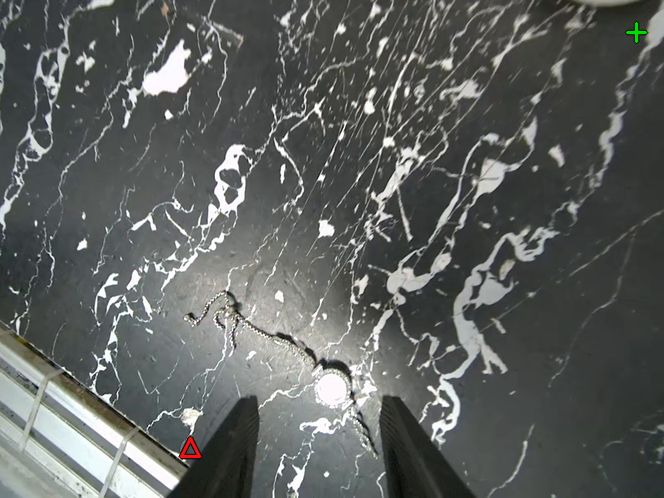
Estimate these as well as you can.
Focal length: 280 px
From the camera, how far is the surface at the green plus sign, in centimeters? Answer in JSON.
{"result_cm": 15.5}
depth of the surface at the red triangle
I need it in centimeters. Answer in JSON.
{"result_cm": 19.2}
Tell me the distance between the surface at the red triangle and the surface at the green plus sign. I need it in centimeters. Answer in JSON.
{"result_cm": 35.5}
